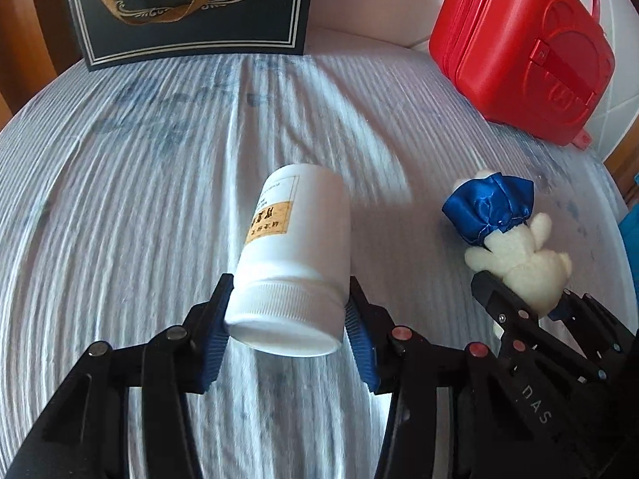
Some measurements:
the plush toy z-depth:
13.1 centimetres
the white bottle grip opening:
4.1 centimetres
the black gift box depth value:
22.2 centimetres
